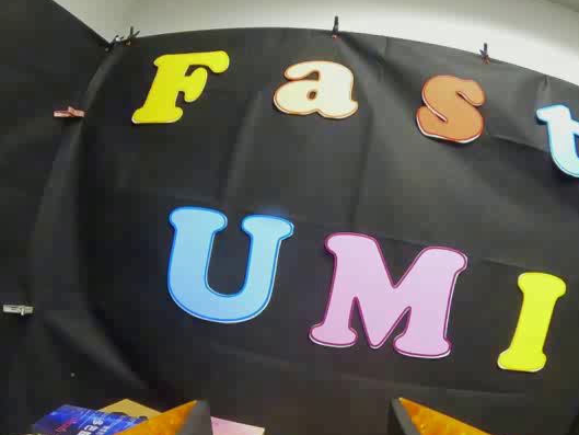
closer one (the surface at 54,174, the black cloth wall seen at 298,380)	the black cloth wall seen at 298,380
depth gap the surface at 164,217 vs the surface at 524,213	0.211m
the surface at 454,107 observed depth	0.934m
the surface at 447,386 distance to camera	0.750m
